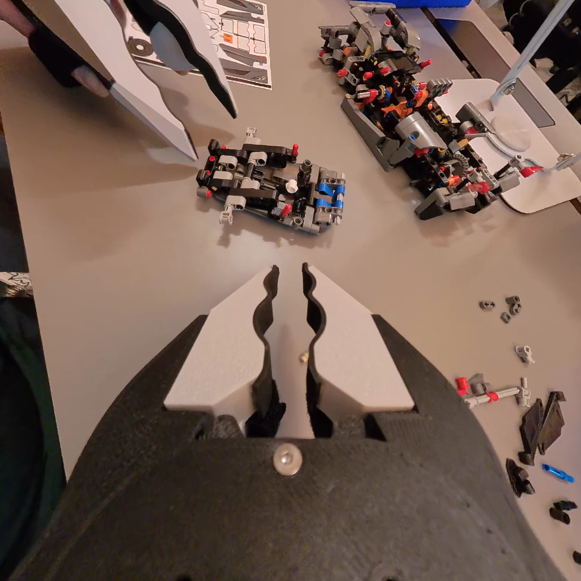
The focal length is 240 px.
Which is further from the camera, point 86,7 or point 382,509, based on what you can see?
point 86,7

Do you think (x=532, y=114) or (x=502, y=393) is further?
(x=532, y=114)

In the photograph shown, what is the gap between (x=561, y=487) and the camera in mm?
194

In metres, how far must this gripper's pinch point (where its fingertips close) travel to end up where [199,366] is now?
0.092

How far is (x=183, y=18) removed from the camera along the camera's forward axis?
0.555 feet

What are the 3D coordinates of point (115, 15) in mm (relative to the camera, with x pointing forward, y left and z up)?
(146, 105, 164)

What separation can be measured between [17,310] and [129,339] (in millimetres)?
157

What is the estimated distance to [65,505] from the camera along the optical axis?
0.047 meters

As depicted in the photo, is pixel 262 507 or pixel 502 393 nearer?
pixel 262 507

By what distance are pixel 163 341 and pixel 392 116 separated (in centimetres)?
31.2

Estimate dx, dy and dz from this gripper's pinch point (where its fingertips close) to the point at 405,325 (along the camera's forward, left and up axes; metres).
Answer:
(0.059, -0.099, -0.045)

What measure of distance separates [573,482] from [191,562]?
1.027 feet

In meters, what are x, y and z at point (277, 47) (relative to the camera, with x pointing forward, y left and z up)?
(0.295, 0.016, 0.295)

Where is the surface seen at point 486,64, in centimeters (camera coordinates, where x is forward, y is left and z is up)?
(40.9, -32.9, 37.9)

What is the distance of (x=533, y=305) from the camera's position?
0.830ft

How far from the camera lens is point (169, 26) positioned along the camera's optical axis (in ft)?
0.573

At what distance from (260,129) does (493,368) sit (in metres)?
0.314

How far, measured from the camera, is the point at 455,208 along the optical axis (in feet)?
0.758

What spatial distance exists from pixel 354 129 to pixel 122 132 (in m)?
0.234

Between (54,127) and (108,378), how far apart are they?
205mm

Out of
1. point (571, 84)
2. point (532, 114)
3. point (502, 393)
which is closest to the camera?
point (502, 393)

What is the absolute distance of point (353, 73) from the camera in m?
0.281

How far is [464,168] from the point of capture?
262 millimetres

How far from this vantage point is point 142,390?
6.6 cm

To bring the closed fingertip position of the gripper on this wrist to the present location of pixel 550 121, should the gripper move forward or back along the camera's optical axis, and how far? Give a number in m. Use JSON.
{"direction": "forward", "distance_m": 0.242}

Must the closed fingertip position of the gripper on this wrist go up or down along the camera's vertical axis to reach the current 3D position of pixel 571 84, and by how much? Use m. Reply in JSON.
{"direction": "up", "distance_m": 1.584}

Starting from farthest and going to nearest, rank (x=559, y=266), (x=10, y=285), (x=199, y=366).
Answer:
1. (x=559, y=266)
2. (x=10, y=285)
3. (x=199, y=366)
